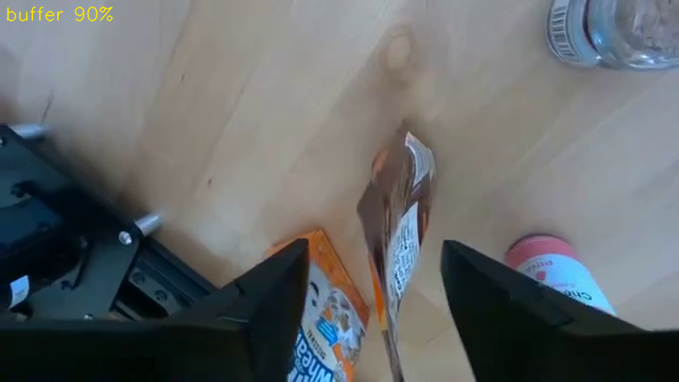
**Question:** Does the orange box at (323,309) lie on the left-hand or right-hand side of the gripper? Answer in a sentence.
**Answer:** It's left for the orange box at (323,309).

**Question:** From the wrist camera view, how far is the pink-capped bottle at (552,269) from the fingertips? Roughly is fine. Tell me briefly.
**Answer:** 10 centimetres.

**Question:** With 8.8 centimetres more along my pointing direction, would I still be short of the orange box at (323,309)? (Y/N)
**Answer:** N.

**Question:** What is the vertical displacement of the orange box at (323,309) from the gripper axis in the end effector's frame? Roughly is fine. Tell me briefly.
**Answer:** Around 7 centimetres down, I think.

